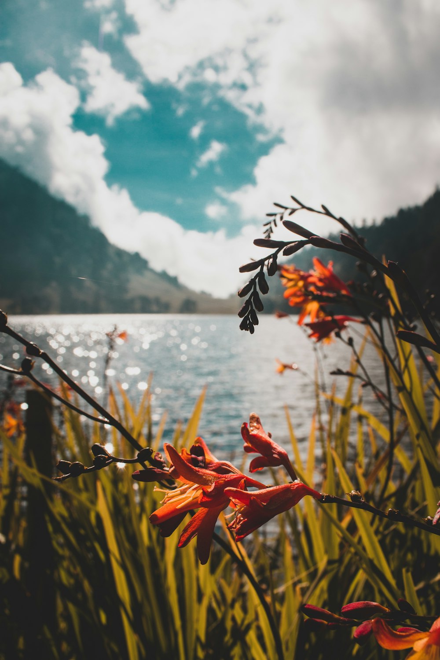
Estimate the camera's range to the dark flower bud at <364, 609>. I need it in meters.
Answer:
Estimated at 0.149 m.
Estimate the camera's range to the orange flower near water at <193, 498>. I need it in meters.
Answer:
Estimated at 0.191 m.
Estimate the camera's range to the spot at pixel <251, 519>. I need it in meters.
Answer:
Estimated at 0.171 m.
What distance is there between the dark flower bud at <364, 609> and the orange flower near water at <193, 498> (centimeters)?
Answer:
roughly 7.3 cm
